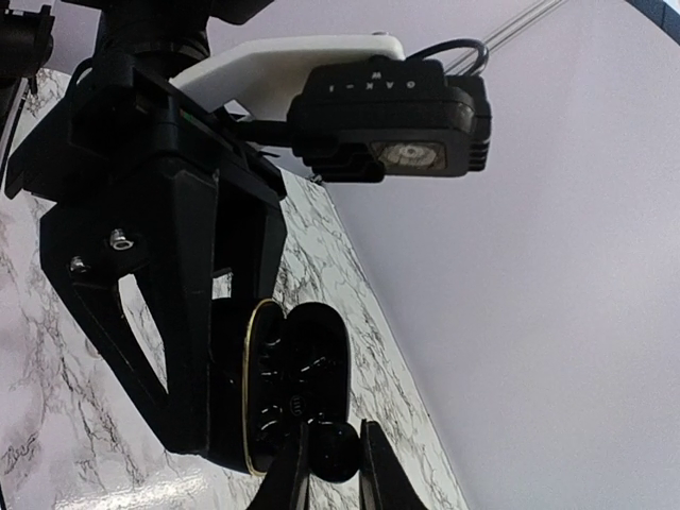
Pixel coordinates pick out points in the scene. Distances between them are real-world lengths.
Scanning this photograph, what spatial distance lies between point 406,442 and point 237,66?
24.80 inches

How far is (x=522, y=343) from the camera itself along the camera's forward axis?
2.075ft

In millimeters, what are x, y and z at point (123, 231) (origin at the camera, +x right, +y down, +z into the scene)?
(-54, -6, 85)

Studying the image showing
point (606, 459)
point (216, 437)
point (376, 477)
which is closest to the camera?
point (376, 477)

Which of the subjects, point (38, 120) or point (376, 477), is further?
point (38, 120)

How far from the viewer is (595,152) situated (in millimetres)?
593

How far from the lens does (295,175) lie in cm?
83.9

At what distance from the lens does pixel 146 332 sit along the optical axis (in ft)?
1.08

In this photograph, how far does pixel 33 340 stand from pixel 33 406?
2.23 inches

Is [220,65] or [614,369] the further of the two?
[614,369]

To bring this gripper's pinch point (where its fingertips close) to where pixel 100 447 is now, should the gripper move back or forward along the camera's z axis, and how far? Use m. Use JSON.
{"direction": "forward", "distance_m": 0.134}

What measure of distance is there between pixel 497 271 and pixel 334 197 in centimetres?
45.5

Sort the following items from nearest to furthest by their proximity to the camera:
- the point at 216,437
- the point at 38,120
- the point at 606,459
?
the point at 216,437
the point at 38,120
the point at 606,459

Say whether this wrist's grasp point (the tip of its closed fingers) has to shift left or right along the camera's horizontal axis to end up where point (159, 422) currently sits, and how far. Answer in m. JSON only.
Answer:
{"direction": "left", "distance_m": 0.050}

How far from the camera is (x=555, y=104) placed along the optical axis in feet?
2.14

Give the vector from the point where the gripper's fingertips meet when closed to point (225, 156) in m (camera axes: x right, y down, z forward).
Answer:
(-0.034, -0.081, 0.014)

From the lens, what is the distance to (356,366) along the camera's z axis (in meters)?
0.59

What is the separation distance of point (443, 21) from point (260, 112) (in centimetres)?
78.7

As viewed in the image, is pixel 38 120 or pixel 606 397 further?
pixel 606 397

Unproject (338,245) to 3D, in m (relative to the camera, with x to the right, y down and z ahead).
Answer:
(0.016, -0.014, 0.797)

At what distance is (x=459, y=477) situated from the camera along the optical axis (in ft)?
2.07

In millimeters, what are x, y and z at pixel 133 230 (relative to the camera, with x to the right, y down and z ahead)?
(-51, -6, 84)

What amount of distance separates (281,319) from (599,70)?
0.89 m

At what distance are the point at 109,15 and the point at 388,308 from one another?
0.76m

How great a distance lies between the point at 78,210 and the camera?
0.291ft

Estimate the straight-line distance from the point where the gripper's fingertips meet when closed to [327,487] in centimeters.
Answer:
37.5

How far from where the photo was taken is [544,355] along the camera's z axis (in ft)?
1.98
